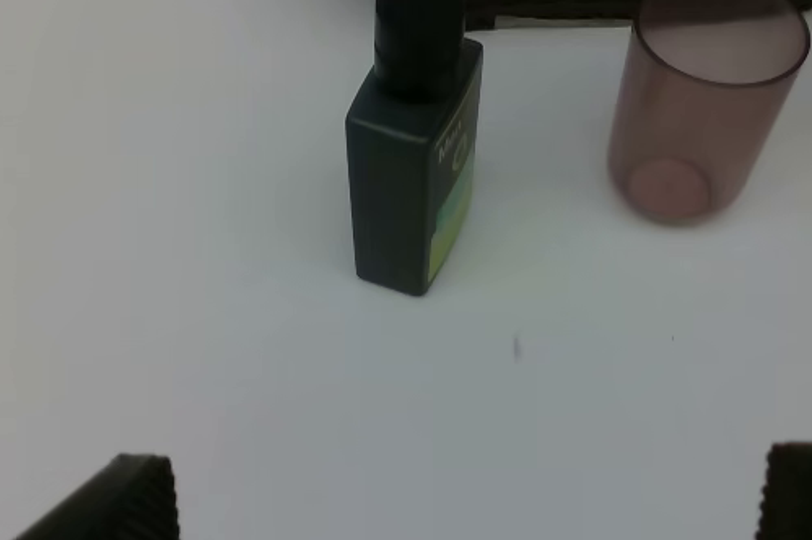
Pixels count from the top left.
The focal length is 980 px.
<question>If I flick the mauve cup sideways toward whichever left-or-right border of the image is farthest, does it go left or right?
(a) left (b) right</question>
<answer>a</answer>
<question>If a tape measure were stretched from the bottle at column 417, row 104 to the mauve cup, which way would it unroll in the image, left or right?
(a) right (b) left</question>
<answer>a</answer>
